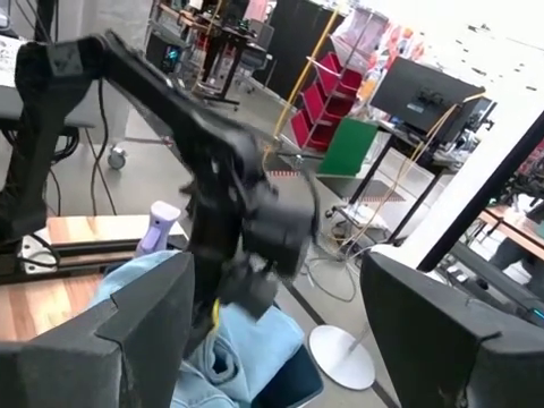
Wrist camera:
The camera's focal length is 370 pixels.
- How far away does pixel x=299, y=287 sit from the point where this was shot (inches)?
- 94.4 in
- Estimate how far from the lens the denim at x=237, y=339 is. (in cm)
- 53.5 cm
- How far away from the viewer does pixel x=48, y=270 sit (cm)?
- 64.5 cm
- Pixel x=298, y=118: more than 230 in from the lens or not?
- No
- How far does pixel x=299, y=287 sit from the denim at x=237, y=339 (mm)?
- 1907 mm
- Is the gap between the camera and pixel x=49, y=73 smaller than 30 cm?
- No
